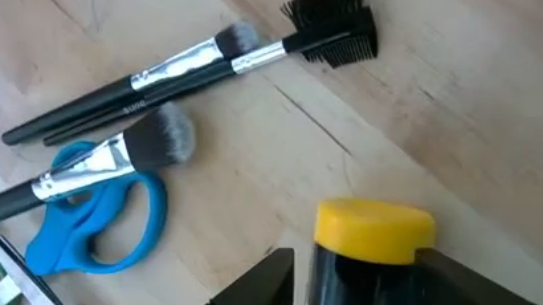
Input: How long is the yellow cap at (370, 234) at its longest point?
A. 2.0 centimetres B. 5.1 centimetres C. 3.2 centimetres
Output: C
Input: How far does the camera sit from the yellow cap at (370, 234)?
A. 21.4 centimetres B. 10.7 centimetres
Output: B
